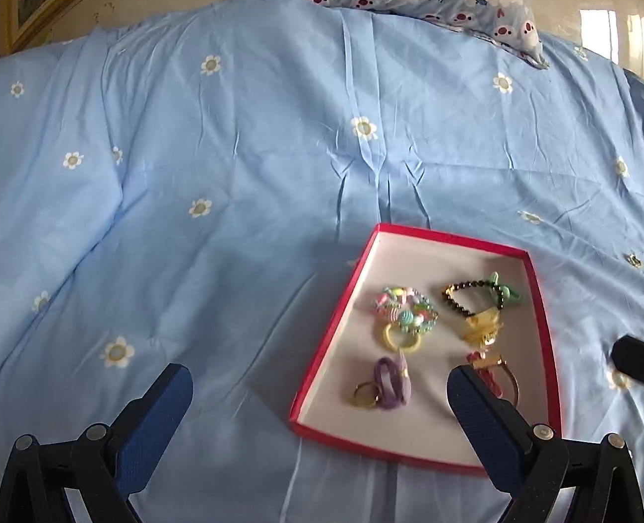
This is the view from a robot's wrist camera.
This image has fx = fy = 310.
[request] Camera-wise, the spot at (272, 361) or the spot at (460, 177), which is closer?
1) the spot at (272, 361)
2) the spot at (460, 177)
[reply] 1) the spot at (272, 361)
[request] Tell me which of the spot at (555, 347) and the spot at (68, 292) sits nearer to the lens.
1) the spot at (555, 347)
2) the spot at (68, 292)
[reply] 1) the spot at (555, 347)
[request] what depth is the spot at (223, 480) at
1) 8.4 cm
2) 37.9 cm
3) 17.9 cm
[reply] 3) 17.9 cm
